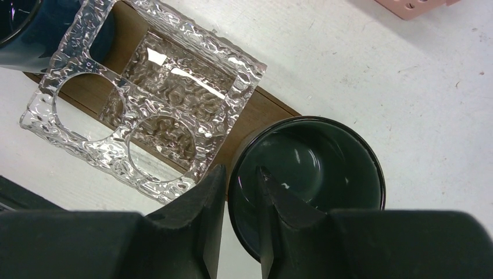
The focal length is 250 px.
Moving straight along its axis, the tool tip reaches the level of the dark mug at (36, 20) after 1.8 in.
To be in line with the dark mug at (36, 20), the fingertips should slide 4.1 in to the left.
